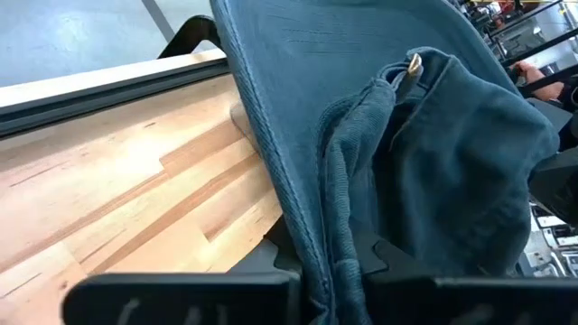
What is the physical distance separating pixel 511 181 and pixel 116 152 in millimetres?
333

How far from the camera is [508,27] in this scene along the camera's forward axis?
2850 millimetres

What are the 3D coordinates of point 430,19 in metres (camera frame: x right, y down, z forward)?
(0.090, -0.094, 0.187)

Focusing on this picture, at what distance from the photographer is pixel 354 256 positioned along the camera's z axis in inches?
2.56

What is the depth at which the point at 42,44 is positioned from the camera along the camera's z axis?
1.04 meters

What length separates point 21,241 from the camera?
230mm

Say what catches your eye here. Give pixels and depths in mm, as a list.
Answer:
- little brass buckle [414, 62]: 132 mm

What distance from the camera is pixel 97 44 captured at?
117.8 cm

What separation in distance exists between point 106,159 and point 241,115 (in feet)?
0.66

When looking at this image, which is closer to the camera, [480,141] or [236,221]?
[480,141]

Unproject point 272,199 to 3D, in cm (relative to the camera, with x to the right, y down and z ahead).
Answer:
(-2.8, 5.0, 43.6)

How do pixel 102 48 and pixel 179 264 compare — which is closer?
pixel 179 264

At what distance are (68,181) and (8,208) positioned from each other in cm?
4.4

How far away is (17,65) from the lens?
37.99 inches

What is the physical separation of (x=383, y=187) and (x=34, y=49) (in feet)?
4.44

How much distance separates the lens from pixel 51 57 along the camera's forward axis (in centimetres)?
104.6

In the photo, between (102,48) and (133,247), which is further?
(102,48)

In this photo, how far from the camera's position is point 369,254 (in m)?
0.07
